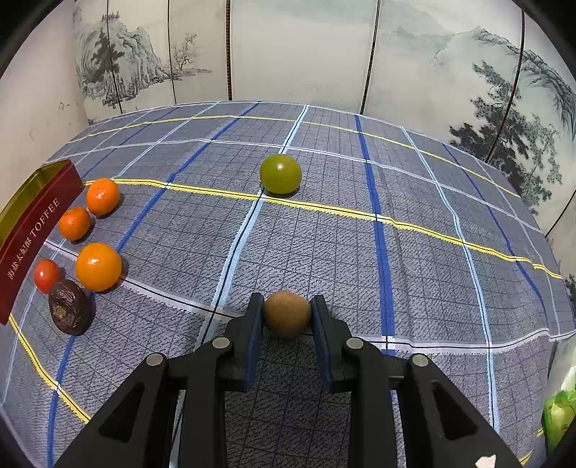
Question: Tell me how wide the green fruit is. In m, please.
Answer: 0.036 metres

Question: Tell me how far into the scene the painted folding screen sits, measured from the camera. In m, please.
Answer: 0.531 metres

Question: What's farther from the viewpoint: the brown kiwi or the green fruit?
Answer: the green fruit

